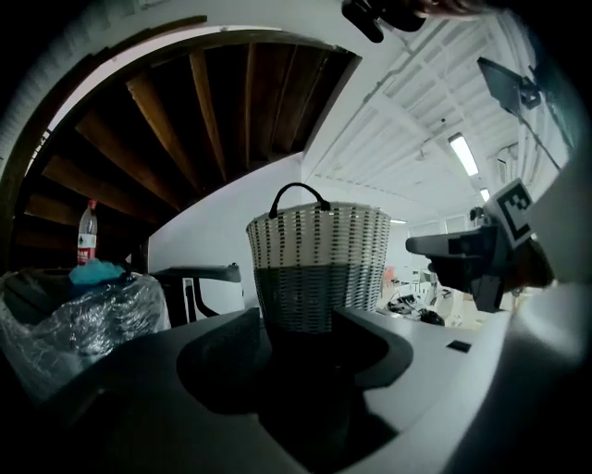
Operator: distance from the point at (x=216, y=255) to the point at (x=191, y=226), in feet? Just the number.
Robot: 1.3
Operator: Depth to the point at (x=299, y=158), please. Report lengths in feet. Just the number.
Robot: 5.6
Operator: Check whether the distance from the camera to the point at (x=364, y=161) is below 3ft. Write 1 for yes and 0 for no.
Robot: 0
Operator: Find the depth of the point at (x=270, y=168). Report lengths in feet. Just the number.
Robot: 5.1
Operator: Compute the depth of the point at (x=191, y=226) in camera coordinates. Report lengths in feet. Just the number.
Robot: 4.1
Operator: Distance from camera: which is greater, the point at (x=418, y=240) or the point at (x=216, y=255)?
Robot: point at (x=216, y=255)
